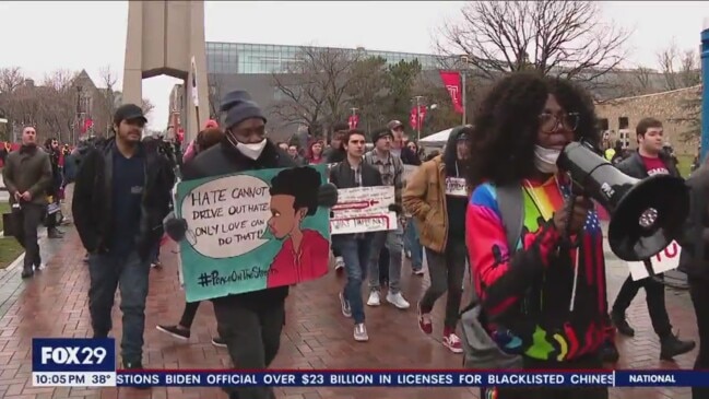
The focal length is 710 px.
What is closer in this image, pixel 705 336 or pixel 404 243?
pixel 705 336

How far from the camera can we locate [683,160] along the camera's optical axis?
5625cm

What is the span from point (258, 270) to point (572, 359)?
1971 millimetres

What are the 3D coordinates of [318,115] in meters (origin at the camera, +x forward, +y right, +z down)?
(61.47, -3.14, -7.32)

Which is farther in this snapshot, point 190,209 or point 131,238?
point 131,238

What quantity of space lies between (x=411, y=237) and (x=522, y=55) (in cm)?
2709

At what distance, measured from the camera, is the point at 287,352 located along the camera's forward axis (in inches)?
231

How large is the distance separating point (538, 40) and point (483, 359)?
34980mm

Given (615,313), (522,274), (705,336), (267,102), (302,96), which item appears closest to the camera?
(522,274)

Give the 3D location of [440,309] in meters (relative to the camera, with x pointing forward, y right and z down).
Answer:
(7.55, 0.92, 1.18)

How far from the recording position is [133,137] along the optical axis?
4.98 metres

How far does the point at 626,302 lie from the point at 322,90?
2134 inches

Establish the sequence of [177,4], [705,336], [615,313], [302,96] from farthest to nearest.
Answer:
1. [302,96]
2. [177,4]
3. [615,313]
4. [705,336]

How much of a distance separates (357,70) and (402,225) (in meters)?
51.6

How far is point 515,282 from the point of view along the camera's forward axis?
6.93ft

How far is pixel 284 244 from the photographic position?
4.06 m

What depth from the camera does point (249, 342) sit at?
3457 millimetres

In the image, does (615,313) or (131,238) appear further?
(615,313)

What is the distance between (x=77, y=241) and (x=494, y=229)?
39.3ft

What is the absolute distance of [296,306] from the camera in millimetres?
7637

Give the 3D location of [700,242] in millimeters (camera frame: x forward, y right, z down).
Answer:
(3664, 1797, 221)

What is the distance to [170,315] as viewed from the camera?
718 centimetres

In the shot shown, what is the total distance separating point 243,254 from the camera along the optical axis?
12.9 feet
